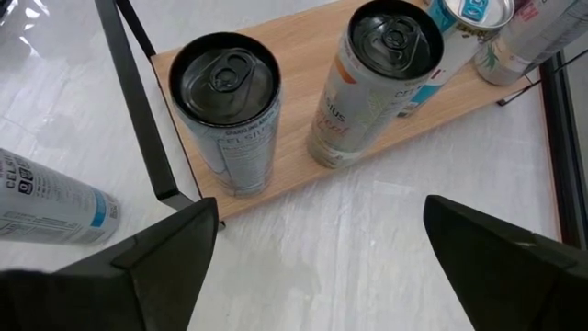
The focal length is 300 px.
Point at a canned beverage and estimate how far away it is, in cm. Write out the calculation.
Location: (225, 70)
Endpoints: (179, 114), (278, 114)
Size in pixels = 278 - 179 = 99 px
True size: about 4.8 cm
Depth = focal length * true size / size in pixels = 300 * 4.8 / 99 = 14.5 cm
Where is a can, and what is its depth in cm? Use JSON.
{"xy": [56, 211], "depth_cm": 21.4}
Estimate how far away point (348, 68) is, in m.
0.171
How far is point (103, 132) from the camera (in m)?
0.338
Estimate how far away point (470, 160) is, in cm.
36.9
